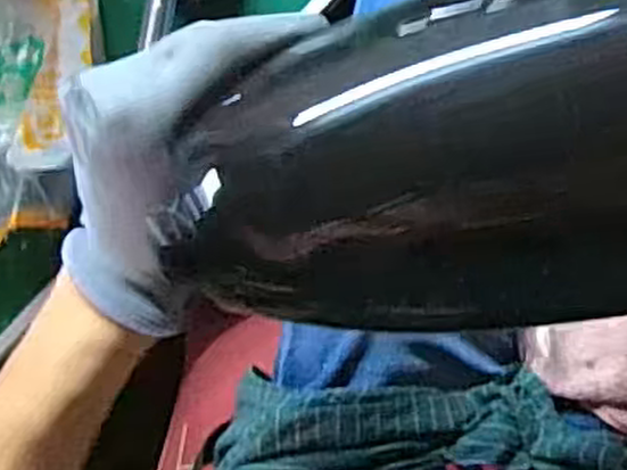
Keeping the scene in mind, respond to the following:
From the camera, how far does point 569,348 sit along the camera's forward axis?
0.521 metres

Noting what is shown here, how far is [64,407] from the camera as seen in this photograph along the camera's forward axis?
13.37 inches

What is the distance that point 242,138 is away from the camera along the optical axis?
31.9 centimetres

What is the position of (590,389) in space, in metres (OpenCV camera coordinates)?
(0.156, 0.086, 0.511)

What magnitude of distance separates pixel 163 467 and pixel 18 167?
0.887 ft

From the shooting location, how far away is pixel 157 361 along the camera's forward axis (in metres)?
0.700

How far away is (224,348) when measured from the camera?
0.701 meters

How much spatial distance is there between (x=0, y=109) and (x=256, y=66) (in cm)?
23.4

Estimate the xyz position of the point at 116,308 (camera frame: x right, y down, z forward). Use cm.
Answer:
(-7.7, 2.8, 34.7)

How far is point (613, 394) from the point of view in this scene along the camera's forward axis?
49.7 cm

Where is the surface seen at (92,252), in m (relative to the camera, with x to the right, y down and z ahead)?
(-0.088, 0.006, 0.350)

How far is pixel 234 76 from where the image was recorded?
0.310 meters

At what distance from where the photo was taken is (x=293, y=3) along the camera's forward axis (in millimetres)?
571

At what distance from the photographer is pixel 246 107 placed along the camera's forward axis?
315 millimetres
